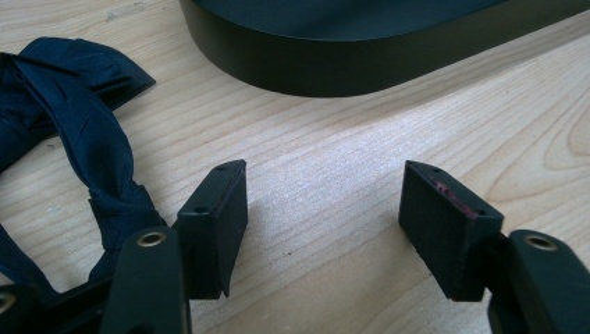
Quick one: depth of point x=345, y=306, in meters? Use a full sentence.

Measured from the camera, point x=345, y=306 is 0.093 meters away.

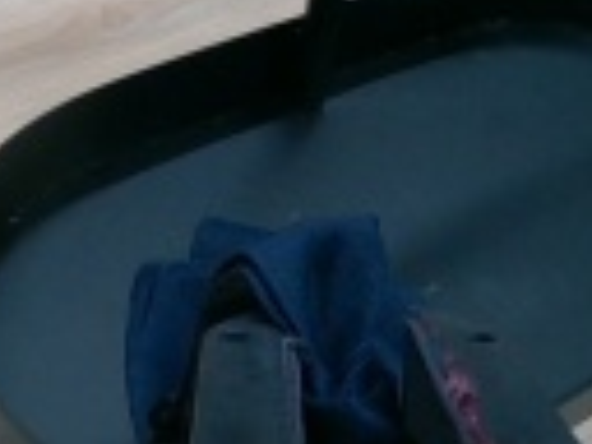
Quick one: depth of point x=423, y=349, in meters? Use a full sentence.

Measured from the camera, point x=423, y=349 is 0.096 meters away.

